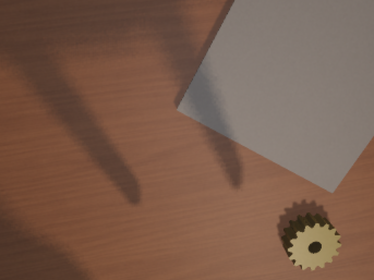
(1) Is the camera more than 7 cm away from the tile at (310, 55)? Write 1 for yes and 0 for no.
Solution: 1
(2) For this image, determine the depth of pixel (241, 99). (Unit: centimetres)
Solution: 11.3 cm
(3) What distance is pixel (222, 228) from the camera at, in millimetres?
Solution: 133 mm
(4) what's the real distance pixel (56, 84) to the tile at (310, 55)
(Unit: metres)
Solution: 0.101 m
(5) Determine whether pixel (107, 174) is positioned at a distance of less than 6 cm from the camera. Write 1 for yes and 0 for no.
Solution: 0
